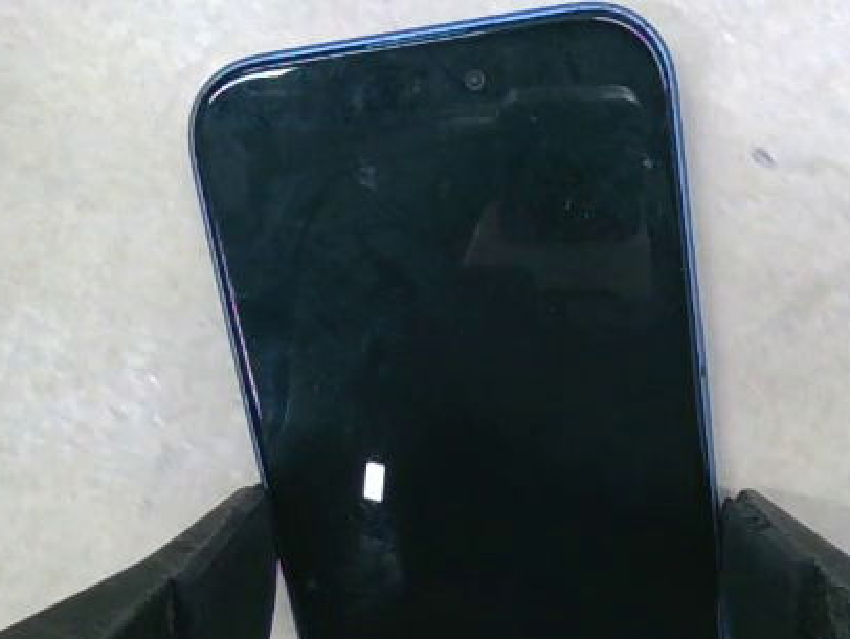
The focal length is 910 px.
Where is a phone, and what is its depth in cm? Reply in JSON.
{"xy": [438, 166], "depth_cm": 13.1}
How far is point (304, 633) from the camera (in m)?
0.15
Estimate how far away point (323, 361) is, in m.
0.14
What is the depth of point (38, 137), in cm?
14.5
